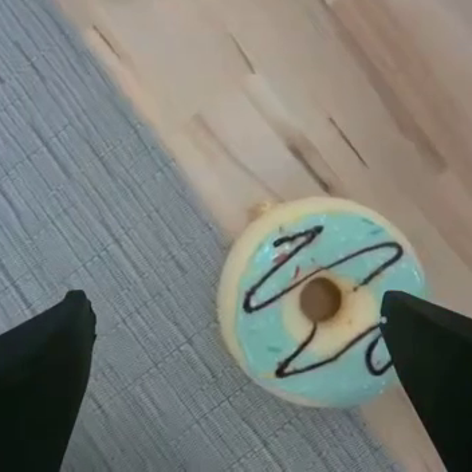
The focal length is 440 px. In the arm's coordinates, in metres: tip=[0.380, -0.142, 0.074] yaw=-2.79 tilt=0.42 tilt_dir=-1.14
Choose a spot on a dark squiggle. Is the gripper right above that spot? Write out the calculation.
Dark squiggle: at (306, 236)
Spot straight below the gripper: (232, 290)
Gap right in the image ~ 0.029 m
Gap up in the image ~ 0.020 m
Image right, in the arm's axes = (cos(yaw), sin(yaw)) = (cos(-2.79), sin(-2.79)) = (-0.939, -0.344)
Image up, in the arm's axes = (-sin(yaw), cos(yaw)) = (0.344, -0.939)
Move = gap right * image right + gap up * image up = 0.029 * (-0.939, -0.344) + 0.020 * (0.344, -0.939) = (-0.020, -0.029) m
Goal = tip + move = (0.380, -0.142) + (-0.020, -0.029) = (0.360, -0.171) m
Length of the move = sqrt((-0.020)**2 + (-0.029)**2) = 0.035 m
Lined up (within 0.02 m)? 0.035 >= 0.02, so no
